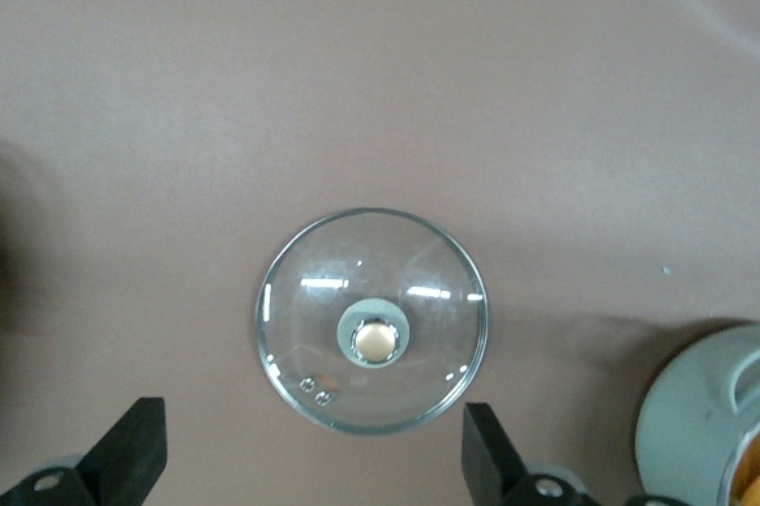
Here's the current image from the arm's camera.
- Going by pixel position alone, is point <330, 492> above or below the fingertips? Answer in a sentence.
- Point <330, 492> appears below the fingertips in the picture.
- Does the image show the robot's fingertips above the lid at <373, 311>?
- No.
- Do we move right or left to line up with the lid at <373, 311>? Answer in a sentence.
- In this image, the lid at <373, 311> sits on the gripper's right.
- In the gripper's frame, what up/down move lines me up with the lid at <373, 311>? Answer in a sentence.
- The gripper's vertical error to the lid at <373, 311>, expressed in its own frame, is 4 cm down.
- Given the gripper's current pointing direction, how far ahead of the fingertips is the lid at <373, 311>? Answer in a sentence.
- Depth-wise, along the approach, the lid at <373, 311> lies in front of the fingers by 33 cm.
